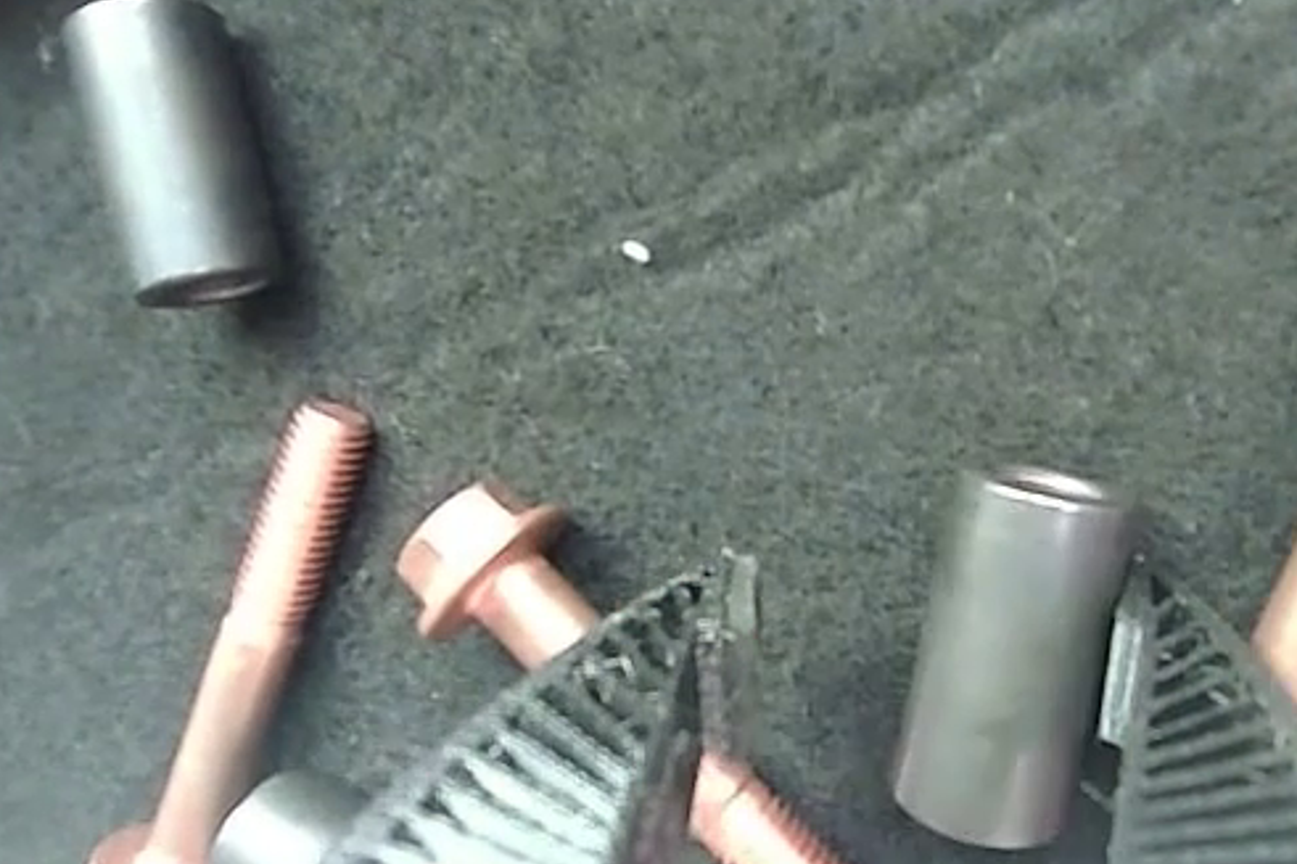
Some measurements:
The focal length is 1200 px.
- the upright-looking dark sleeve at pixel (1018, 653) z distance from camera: 0.118 metres
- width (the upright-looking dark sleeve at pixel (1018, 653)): 0.018 metres
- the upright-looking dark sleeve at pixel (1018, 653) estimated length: 0.038 metres
